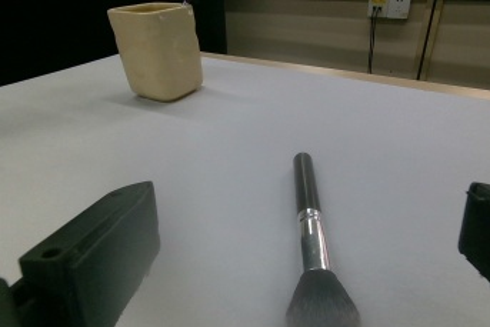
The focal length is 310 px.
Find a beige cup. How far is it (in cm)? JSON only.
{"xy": [152, 26], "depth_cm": 35.2}
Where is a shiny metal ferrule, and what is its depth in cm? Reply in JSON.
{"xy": [315, 253], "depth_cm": 17.7}
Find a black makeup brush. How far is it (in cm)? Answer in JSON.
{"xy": [323, 316], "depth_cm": 14.1}
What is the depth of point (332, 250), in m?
0.197
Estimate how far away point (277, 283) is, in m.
0.179
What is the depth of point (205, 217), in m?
0.225
